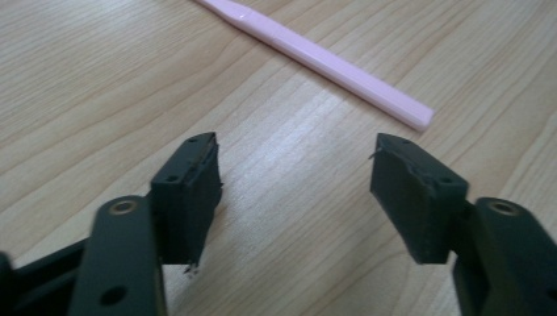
Camera-to-spot at pixel (485,298) range?
The photo places the spot at pixel (485,298) at a depth of 6.0 centimetres.
What distance is the handle at (329,62) from the camera at?
The depth of the handle at (329,62) is 14.2 centimetres.
Which lies at the greater depth: the spot at pixel (147,80) or the spot at pixel (436,283)?
In terms of distance to the camera, between the spot at pixel (147,80) and the spot at pixel (436,283) the larger belongs to the spot at pixel (147,80).
What distance separates the handle at (329,62) from the spot at pixel (147,80)?
Measured point to point, the handle at (329,62) and the spot at pixel (147,80) are 8.8 centimetres apart.
Any idea how far the spot at pixel (266,29) is from the spot at pixel (166,48)?
Between the spot at pixel (266,29) and the spot at pixel (166,48), the distance is 5.1 centimetres.
Which is closer to where the photo was taken from, the spot at pixel (363,28) or the spot at pixel (346,112)?
In the comparison between the spot at pixel (363,28) and the spot at pixel (346,112), the closer to the camera is the spot at pixel (346,112).
The spot at pixel (266,29) is how far from the camera?
The photo places the spot at pixel (266,29) at a depth of 14.5 centimetres.
Roughly how far is the spot at pixel (485,298) from the spot at pixel (346,112) in the actual scene?
As the crow flies, the spot at pixel (485,298) to the spot at pixel (346,112) is 9.2 centimetres.
